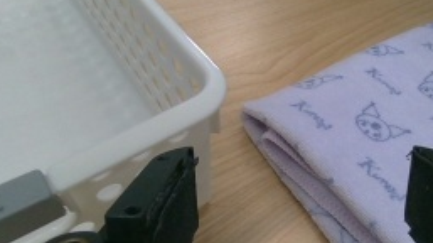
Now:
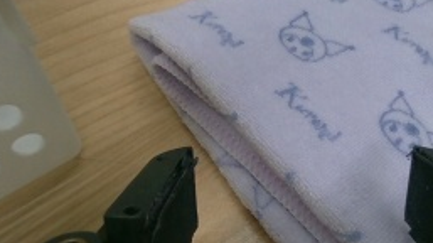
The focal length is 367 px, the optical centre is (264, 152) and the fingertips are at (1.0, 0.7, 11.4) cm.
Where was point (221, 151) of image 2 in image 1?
[314, 203]
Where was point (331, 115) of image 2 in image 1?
[398, 182]
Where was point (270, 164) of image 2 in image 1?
[357, 215]
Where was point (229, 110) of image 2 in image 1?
[327, 176]
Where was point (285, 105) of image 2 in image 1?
[365, 173]
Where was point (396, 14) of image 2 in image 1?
out of view
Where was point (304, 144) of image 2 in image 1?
[381, 202]
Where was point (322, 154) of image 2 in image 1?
[394, 209]
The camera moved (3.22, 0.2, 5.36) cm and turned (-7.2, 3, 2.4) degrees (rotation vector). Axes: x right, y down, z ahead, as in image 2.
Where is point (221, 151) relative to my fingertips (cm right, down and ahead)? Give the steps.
Match in image 1: (314, 203)
Lens distortion: small
With the camera's turn undone = (314, 203) rotated by (7.2, -3, -2.4) degrees = (295, 155)
Shift in x = 295 - 221 = 74 px
Pixels from centre = 295 - 264 = 31 px
Depth = (focal length * move right - pixels from centre * move ahead) / shift = (367 * 3.22 - 31 * 5.36) / 74 = (1181.74 - 166.16) / 74 = 1015.58 / 74 = 13.7 cm
Right of the camera = (x - centre x) * depth / focal length = (221 - 264) * 13.7 / 367 = -1.6 cm
Down from the camera = (y - centre y) * depth / focal length = (151 - 152) * 13.7 / 367 = 0.0 cm
Offset = (right, down, depth) - fingertips = (-1.6, 0.0, 13.7) - (1.0, 0.7, 11.4) = (-2.6, -0.7, 2.3) cm
Between the fingers? no
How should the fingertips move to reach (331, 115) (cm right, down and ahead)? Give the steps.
Match in image 1: (398, 182)
Lens distortion: small
With the camera's turn undone = (398, 182) rotated by (7.2, -3, -2.4) degrees = (377, 131)
Shift in x = 377 - 331 = 46 px
Pixels from centre = 377 - 264 = 113 px
Depth = (focal length * move right - pixels from centre * move ahead) / shift = (367 * 3.22 - 113 * 5.36) / 46 = (1181.74 - 605.68) / 46 = 576.06 / 46 = 12.5 cm
Right of the camera = (x - centre x) * depth / focal length = (331 - 264) * 12.5 / 367 = 2.3 cm
Down from the camera = (y - centre y) * depth / focal length = (115 - 152) * 12.5 / 367 = -1.3 cm
Offset = (right, down, depth) - fingertips = (2.3, -1.3, 12.5) - (1.0, 0.7, 11.4) = (1.3, -2.0, 1.1) cm
Between the fingers? no
